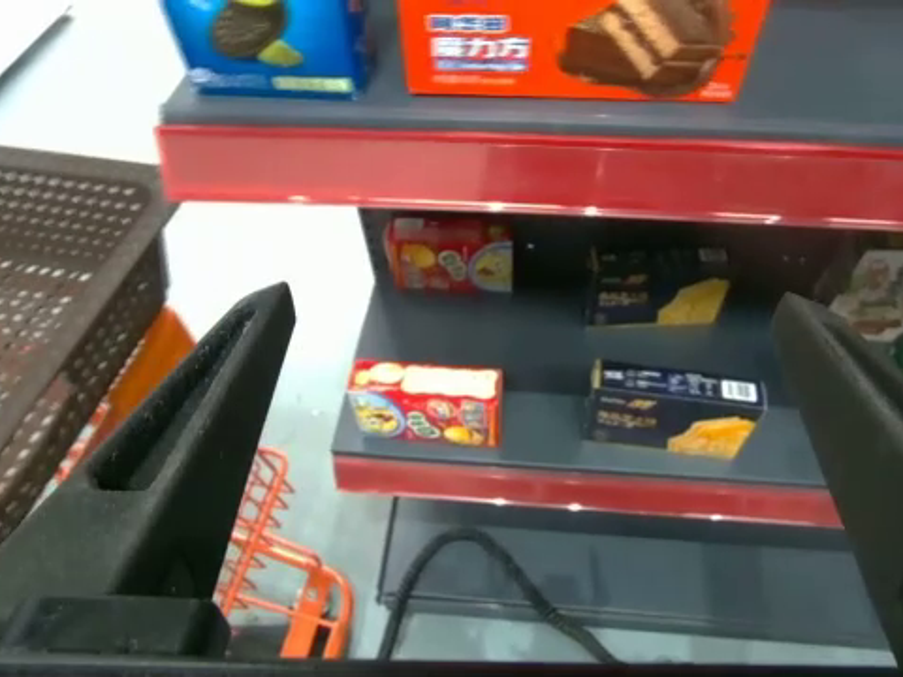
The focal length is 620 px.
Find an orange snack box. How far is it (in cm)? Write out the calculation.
Pixel: (448, 251)
Opposite edges: (388, 253), (510, 253)
Apparent span = 510 - 388 = 122 px
Real span ~ 16.4 cm
Distance from the camera = focal length * real span / apparent span = 620 * 16.4 / 122 = 83.3 cm
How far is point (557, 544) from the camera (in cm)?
116.4
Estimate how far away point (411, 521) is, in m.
1.218
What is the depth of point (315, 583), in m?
1.104
